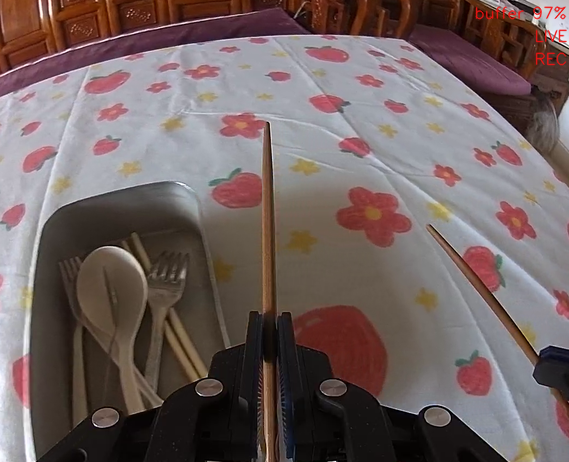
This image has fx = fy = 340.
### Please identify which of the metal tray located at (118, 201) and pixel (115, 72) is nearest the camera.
the metal tray located at (118, 201)

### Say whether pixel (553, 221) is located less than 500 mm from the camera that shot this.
yes

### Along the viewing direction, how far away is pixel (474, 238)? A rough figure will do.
291 mm

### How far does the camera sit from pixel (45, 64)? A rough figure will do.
801 mm

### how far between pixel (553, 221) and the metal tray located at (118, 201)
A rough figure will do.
474 mm

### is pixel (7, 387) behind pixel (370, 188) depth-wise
no

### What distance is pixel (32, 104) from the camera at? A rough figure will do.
417 mm

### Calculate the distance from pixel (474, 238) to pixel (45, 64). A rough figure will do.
1238 mm

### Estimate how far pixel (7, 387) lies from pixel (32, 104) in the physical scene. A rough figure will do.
471 mm

